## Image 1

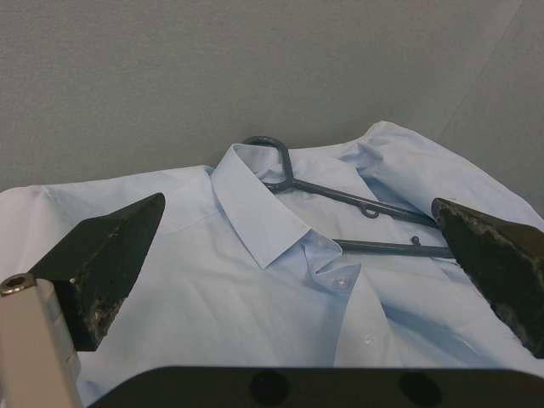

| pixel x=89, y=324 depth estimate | 103 mm. |
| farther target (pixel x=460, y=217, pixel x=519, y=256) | Pixel x=460, y=217. |
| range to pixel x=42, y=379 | 73 mm. |
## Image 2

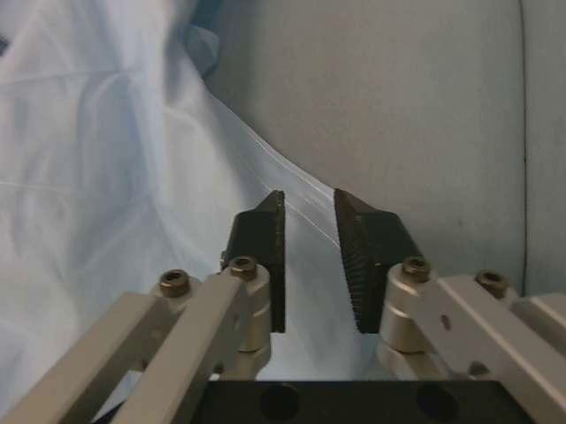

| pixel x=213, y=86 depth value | 203 mm. |
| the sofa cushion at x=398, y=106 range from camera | 186 mm. |
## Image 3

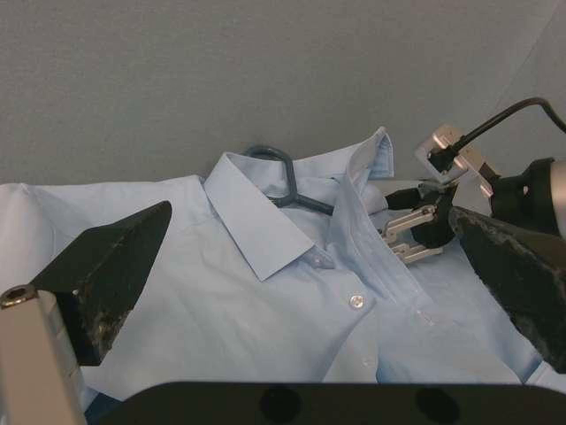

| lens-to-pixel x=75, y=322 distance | 93 mm. |
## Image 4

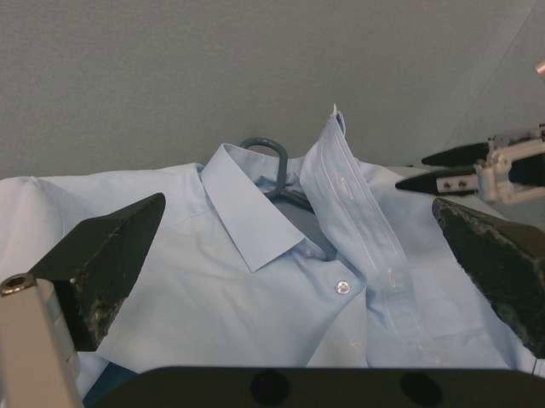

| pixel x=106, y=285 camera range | 105 mm. |
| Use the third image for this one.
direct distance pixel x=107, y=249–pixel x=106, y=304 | 18 mm. |
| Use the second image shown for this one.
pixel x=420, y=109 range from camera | 185 mm. |
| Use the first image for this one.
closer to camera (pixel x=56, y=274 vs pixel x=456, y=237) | Pixel x=56, y=274. |
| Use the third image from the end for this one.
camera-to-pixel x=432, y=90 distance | 186 mm. |
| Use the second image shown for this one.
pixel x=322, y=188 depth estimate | 181 mm. |
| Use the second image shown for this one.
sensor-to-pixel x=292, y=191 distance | 180 mm. |
